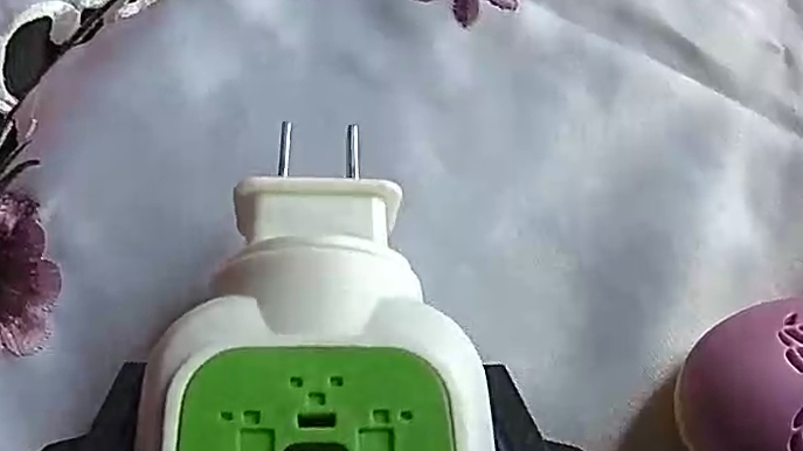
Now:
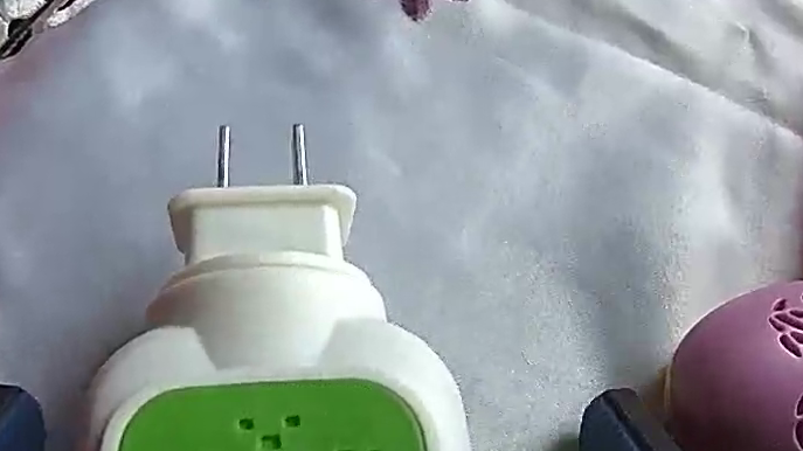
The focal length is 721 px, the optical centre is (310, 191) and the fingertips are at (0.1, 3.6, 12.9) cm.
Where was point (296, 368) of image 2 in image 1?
[342, 336]
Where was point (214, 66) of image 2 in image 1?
[275, 61]
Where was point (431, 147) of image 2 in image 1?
[473, 147]
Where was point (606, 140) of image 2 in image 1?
[636, 148]
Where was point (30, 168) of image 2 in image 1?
[100, 150]
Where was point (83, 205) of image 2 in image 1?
[148, 186]
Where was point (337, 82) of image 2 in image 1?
[389, 82]
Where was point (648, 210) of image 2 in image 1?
[673, 217]
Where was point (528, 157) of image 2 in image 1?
[562, 160]
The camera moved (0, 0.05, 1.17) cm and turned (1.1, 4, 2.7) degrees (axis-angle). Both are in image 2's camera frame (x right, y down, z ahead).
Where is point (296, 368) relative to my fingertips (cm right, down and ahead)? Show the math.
In image 1: (342, 336)
Lens distortion: too large to triangulate
Depth by eye ≈ 8.3 cm
Right of the camera = (x − centre x) × depth ÷ focal length = (296 − 310) × 8.3 ÷ 721 = -0.2 cm
Down from the camera = (y − centre y) × depth ÷ focal length = (368 − 191) × 8.3 ÷ 721 = 2.0 cm
Offset = (right, down, depth) − fingertips = (-0.2, 2.0, 8.3) − (0.1, 3.6, 12.9) = (-0.3, -1.6, -4.6) cm
Between the fingers? no
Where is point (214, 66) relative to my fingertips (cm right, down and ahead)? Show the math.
In image 1: (275, 61)
Lens distortion: small
With the camera's turn undone = (275, 61) rotated by (-1.1, -4, -2.7) degrees = (219, 77)
Shift in y = 77 − 66 = 11 px
Pixels from centre = 77 − 191 = -114 px
Depth = (focal length × move down − pixels from centre × move ahead) ÷ shift = (721 × 0.05 − (-114) × 1.17) ÷ 11 = (36.05 − (-133.38)) ÷ 11 = 169.43 ÷ 11 = 15.4 cm
Right of the camera = (x − centre x) × depth ÷ focal length = (214 − 310) × 15.4 ÷ 721 = -2.1 cm
Down from the camera = (y − centre y) × depth ÷ focal length = (66 − 191) × 15.4 ÷ 721 = -2.7 cm
Offset = (right, down, depth) − fingertips = (-2.1, -2.7, 15.4) − (0.1, 3.6, 12.9) = (-2.2, -6.3, 2.5) cm
Between the fingers? no
